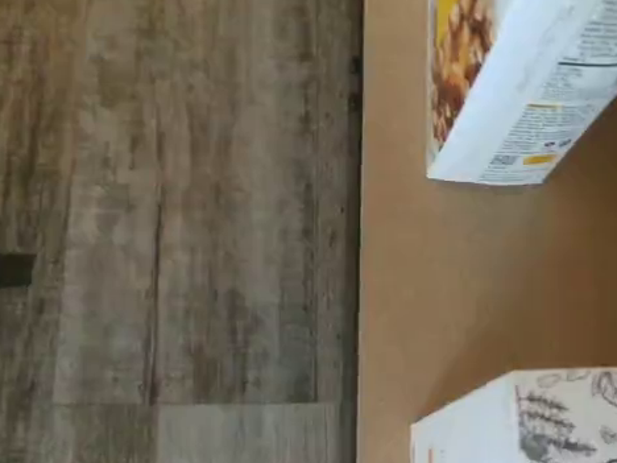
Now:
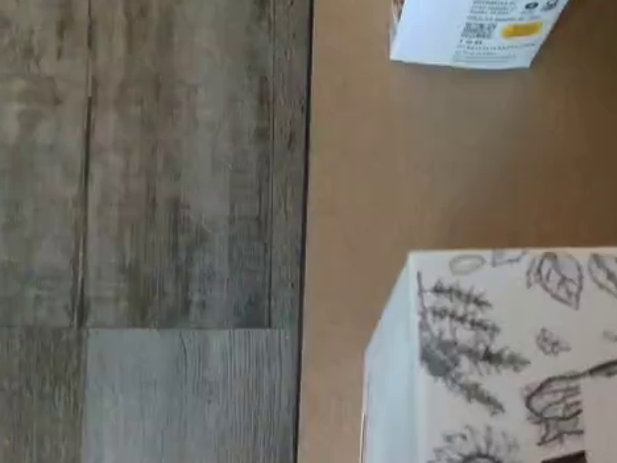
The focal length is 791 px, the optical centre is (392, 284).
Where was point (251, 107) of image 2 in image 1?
[297, 209]
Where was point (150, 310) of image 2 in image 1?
[213, 388]
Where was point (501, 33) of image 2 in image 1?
[523, 161]
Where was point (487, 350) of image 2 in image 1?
[566, 441]
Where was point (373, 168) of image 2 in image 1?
[415, 268]
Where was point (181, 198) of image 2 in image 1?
[238, 289]
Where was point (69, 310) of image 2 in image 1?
[142, 389]
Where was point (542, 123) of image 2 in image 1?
[554, 230]
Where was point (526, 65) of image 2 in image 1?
[540, 181]
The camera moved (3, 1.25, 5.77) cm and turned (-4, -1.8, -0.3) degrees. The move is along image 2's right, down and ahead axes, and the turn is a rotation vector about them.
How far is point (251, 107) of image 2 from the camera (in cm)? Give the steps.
In image 1: (297, 209)
Lens distortion: small
With the camera's turn undone = (297, 209) rotated by (4, 1.8, 0.3) degrees = (322, 153)
Parallax in x = 322 - 251 = 71 px
Pixels from centre = 322 - 392 = -70 px
Depth = (focal length × move right - pixels from centre × move ahead) / parallax = (791 × 3 - (-70) × 5.77) / 71 = (2373 - (-403.9)) / 71 = 2776.9 / 71 = 39.1 cm
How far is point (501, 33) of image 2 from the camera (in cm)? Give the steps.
In image 1: (523, 161)
Lens distortion: small
With the camera's turn undone = (523, 161) rotated by (4, 1.8, 0.3) degrees = (551, 104)
Parallax in y = 104 - 33 = 71 px
Pixels from centre = 104 - 284 = -180 px
Depth = (focal length × move down - pixels from centre × move ahead) / parallax = (791 × 1.25 - (-180) × 5.77) / 71 = (988.75 - (-1038.6)) / 71 = 2027.35 / 71 = 28.6 cm
